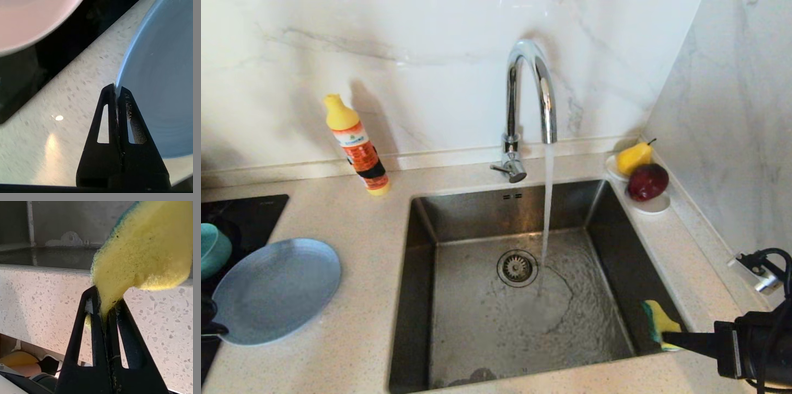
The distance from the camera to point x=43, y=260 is 341 mm.
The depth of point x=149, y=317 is 215 mm.
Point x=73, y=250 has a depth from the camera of 466 mm.
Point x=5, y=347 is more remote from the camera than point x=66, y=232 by 1256 mm.
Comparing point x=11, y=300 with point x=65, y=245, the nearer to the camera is point x=11, y=300.
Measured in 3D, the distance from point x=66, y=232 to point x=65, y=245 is 28 mm.
